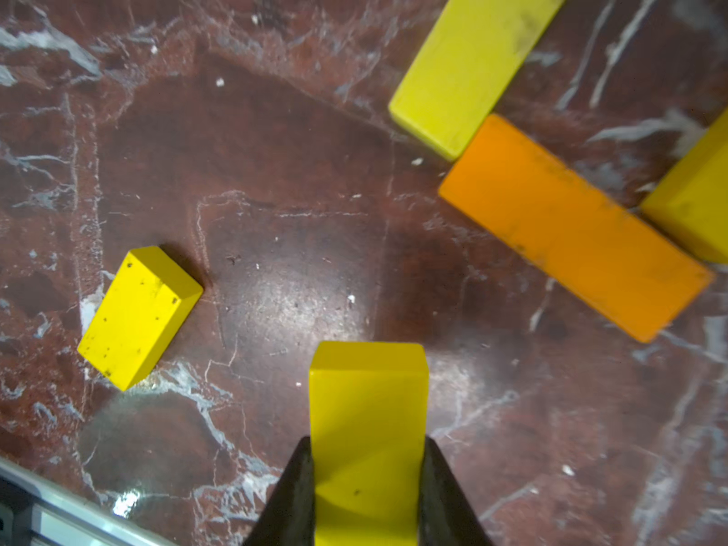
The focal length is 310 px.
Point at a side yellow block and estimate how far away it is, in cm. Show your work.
Position in the image: (485, 35)
Edge pixels: (432, 30), (508, 82)
Apparent size = √((508 - 432)² + (82 - 30)²) = 92 px
True size ≈ 2.8 cm
Depth = focal length · true size / apparent size = 310 · 2.8 / 92 = 9.4 cm
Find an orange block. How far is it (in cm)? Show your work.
Position in the image: (509, 184)
Edge pixels: (464, 152), (680, 310)
Apparent size = √((680 - 464)² + (310 - 152)²) = 268 px
True size ≈ 8.7 cm
Depth = focal length · true size / apparent size = 310 · 8.7 / 268 = 10.1 cm
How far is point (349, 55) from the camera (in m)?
0.11
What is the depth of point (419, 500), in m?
0.08
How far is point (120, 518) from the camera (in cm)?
18.9
